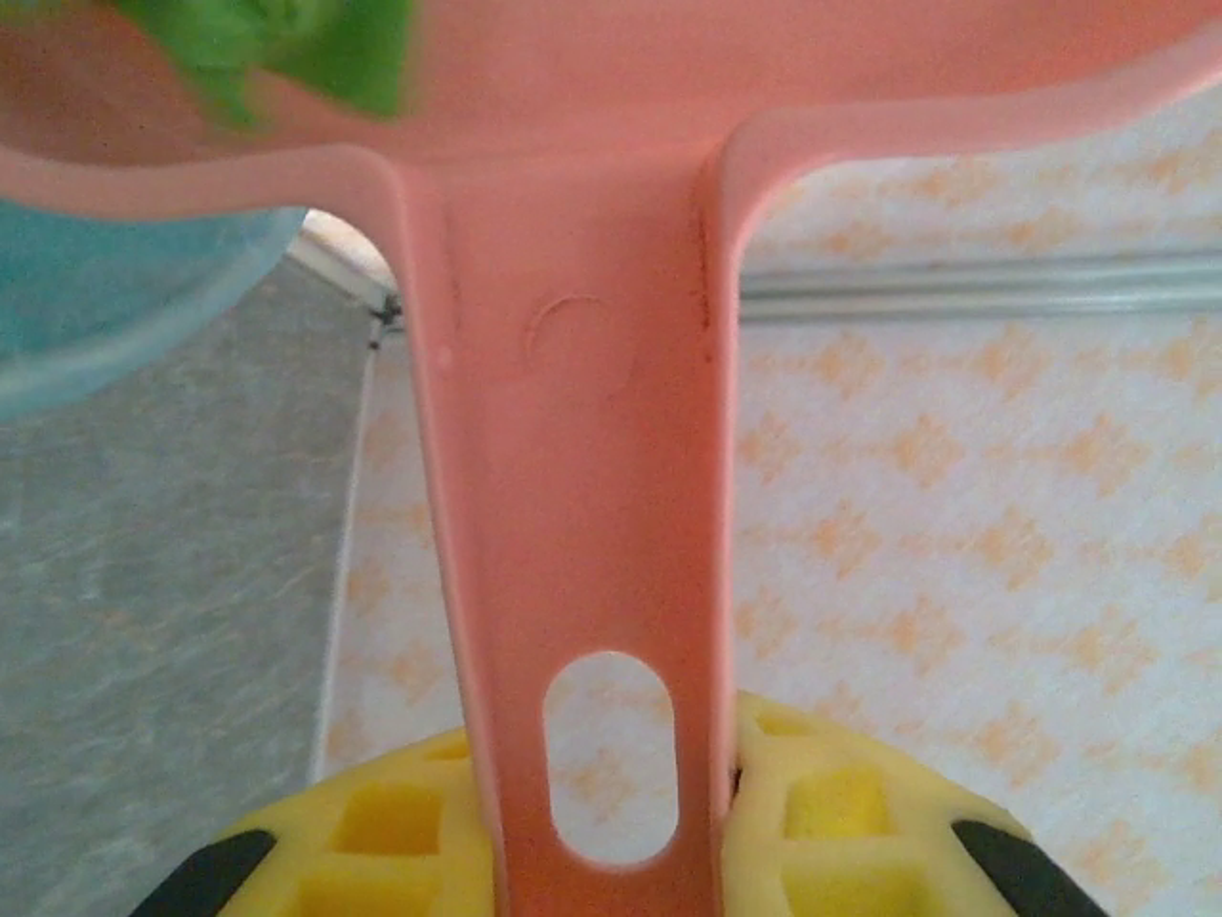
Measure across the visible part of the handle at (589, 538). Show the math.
Actual size ≈ 2.5 cm
Edges: (439, 548), (729, 530)
Size in pixels = √((729 − 439)² + (548 − 530)²) = 291 px
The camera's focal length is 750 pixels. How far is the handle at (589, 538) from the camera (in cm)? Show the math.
Distance from the camera = focal length × actual size ÷ size in pixels = 750 × 2.5 ÷ 291 = 6.4 cm
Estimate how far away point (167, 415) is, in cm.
46.5
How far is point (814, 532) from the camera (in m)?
0.601
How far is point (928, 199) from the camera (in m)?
0.485
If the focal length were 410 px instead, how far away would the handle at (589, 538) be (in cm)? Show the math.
Distance from the camera = focal length × actual size ÷ size in pixels = 410 × 2.5 ÷ 291 = 3.5 cm
